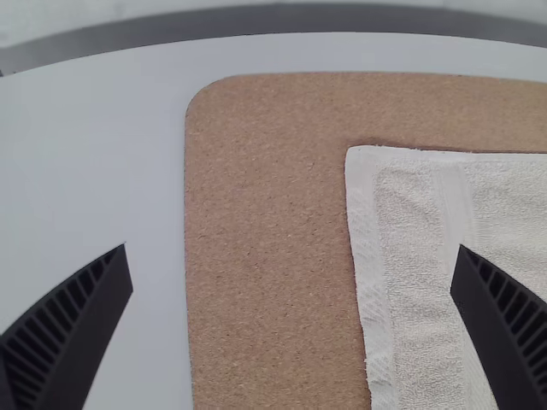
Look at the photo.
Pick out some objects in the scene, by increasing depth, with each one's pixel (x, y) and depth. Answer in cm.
- brown cork mat: [273, 313]; 27.3 cm
- white towel: [409, 212]; 30.1 cm

